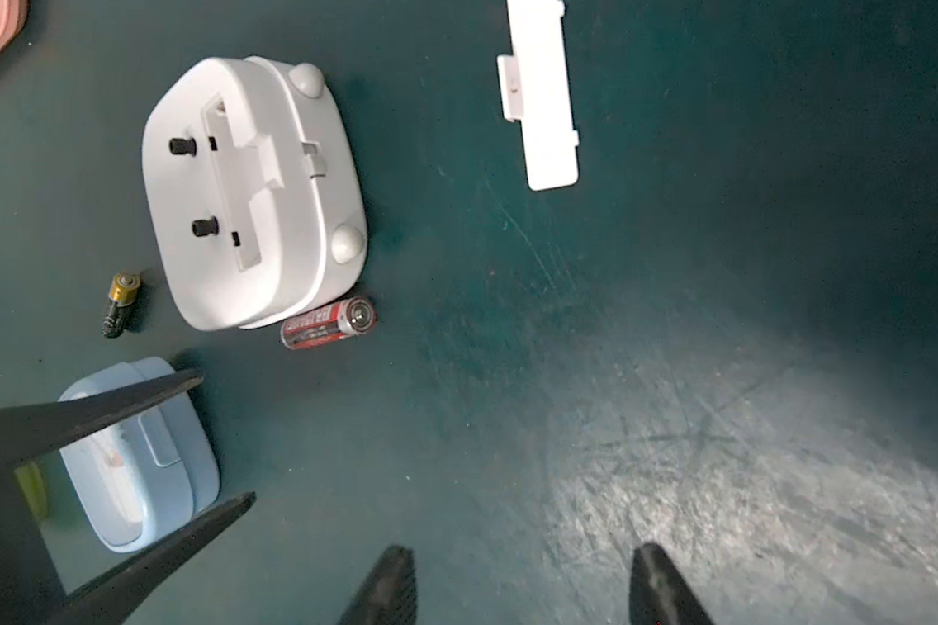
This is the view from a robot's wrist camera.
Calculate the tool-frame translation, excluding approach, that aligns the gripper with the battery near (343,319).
Move the gripper 6.4 centimetres left and 2.4 centimetres down.
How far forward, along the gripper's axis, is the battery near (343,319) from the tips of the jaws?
Something like 11.9 centimetres.
